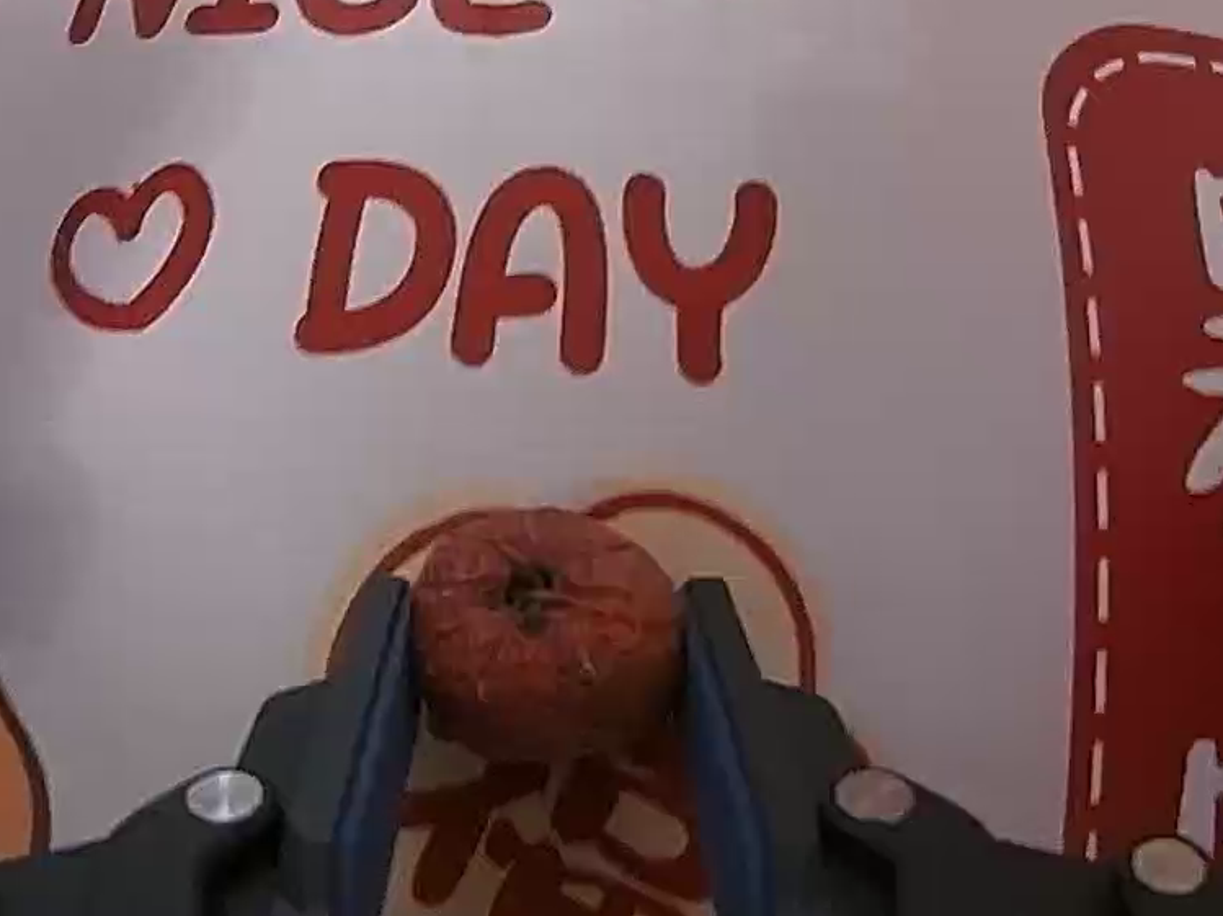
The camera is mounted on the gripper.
**Question:** Hey, how wide's the brownish round fruit @ column 544, row 619? (Unit: m)
**Answer:** ~0.028 m

